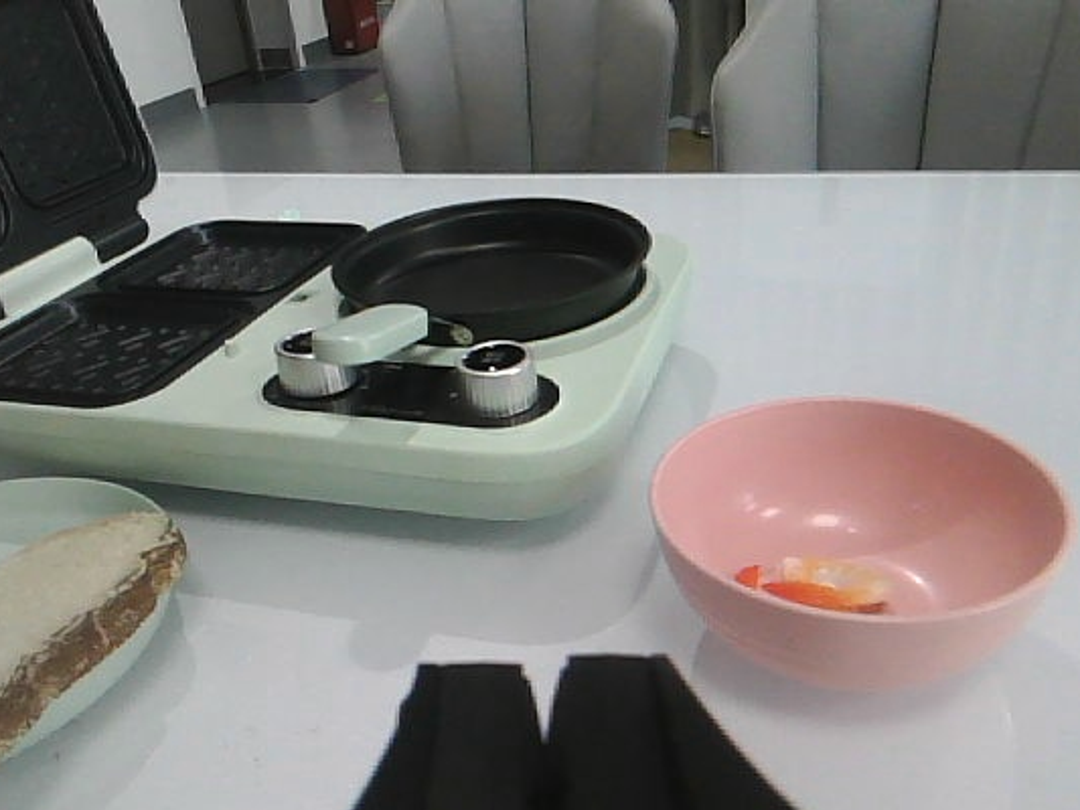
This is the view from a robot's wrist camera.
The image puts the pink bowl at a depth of 15 in.
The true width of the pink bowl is 5 in.
